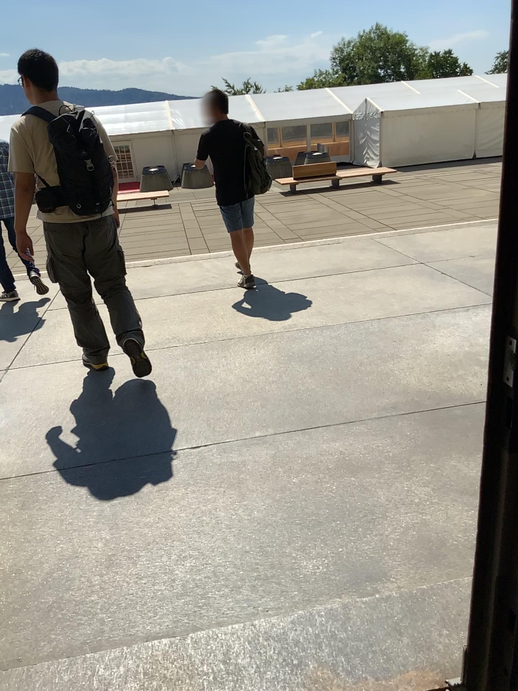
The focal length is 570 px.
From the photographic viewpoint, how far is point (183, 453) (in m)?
2.61

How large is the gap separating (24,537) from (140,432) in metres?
0.80

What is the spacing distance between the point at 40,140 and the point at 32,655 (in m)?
2.44

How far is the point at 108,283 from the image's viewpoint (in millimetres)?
3375

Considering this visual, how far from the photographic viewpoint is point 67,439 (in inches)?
113

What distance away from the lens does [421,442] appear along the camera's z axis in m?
2.52

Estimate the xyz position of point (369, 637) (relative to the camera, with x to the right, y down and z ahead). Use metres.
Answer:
(0.31, 0.84, 1.60)

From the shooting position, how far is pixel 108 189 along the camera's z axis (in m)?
3.07

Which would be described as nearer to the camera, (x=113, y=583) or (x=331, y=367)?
(x=113, y=583)

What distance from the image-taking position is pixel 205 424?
2.89 metres

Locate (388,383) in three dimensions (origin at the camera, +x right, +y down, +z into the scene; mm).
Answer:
(709, 246, 3105)

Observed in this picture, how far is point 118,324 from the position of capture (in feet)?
11.1

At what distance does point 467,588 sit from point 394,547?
0.27 meters

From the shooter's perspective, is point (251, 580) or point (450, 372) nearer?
point (251, 580)

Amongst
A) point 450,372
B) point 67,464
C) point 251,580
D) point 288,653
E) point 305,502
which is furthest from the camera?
point 450,372

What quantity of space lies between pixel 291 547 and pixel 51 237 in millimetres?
2214

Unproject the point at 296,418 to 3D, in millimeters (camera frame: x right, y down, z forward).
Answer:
(194, 400, 2846)

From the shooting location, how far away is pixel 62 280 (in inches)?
132

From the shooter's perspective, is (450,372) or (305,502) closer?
(305,502)

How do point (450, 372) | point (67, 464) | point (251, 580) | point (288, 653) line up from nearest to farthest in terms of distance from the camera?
1. point (288, 653)
2. point (251, 580)
3. point (67, 464)
4. point (450, 372)

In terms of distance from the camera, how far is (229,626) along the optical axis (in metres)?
1.68

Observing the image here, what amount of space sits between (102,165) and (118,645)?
2.28 metres

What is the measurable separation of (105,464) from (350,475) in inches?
43.1
